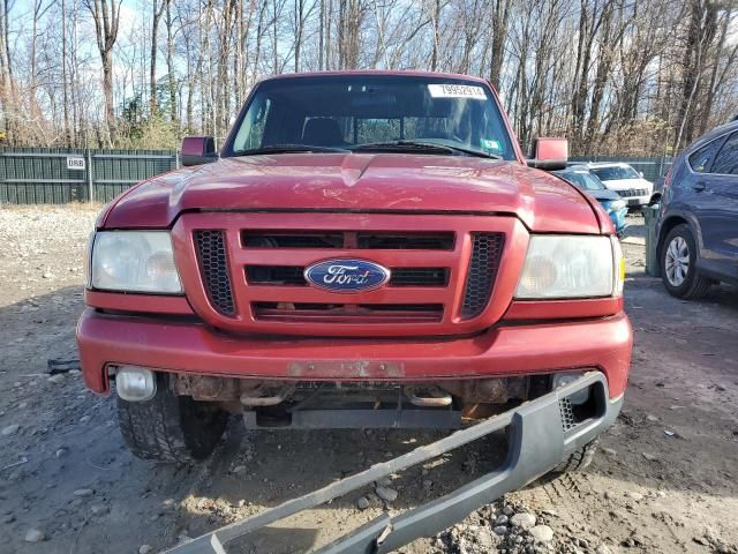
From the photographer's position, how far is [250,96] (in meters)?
3.63

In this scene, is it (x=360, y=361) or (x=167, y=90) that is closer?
(x=360, y=361)

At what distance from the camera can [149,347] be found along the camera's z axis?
1.89 metres

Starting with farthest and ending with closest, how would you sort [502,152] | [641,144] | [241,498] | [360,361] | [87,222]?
1. [641,144]
2. [87,222]
3. [502,152]
4. [241,498]
5. [360,361]

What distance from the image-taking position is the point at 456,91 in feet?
11.3

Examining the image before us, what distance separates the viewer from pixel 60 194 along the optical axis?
18422mm

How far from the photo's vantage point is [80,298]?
5.96m

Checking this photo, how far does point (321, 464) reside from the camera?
2.72 metres

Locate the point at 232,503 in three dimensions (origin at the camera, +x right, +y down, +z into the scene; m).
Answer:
(-0.57, 0.95, 2.41)

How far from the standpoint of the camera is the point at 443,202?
1884 millimetres

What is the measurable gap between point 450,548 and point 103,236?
5.55 feet

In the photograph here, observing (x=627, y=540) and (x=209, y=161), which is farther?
(x=209, y=161)

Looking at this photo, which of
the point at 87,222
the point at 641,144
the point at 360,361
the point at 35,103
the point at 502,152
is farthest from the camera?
the point at 641,144

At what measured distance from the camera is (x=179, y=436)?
228 cm

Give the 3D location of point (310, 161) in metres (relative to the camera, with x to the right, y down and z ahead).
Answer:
(-0.25, -0.50, 2.49)

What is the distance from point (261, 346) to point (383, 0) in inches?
968

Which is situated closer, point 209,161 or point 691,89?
point 209,161

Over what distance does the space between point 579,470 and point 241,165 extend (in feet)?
6.62

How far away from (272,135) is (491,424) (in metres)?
2.28

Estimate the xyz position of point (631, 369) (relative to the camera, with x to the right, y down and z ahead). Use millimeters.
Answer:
(1815, 642, 3986)

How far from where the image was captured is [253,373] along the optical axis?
1861mm

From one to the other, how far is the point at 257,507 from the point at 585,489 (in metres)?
1.40

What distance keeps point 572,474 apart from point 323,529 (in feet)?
3.77
